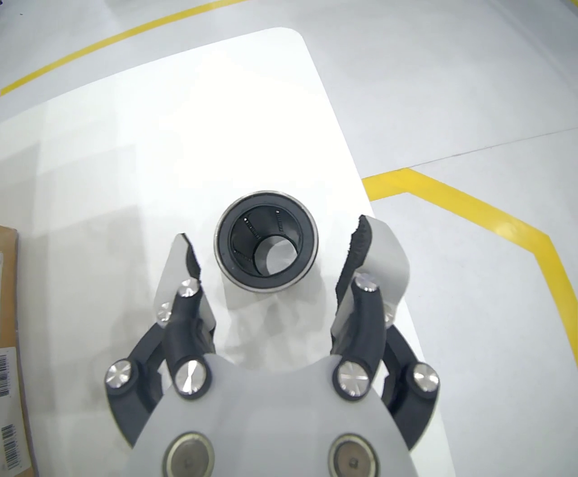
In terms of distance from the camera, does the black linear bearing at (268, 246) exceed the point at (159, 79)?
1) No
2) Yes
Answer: 1
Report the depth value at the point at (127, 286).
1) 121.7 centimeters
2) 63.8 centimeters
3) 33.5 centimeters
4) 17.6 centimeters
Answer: 4
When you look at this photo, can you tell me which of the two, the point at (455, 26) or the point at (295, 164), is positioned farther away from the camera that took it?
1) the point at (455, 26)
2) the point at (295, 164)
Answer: 1
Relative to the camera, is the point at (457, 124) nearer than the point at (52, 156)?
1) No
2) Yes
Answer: 1
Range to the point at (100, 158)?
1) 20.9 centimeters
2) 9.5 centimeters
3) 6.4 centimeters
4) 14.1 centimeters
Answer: 1
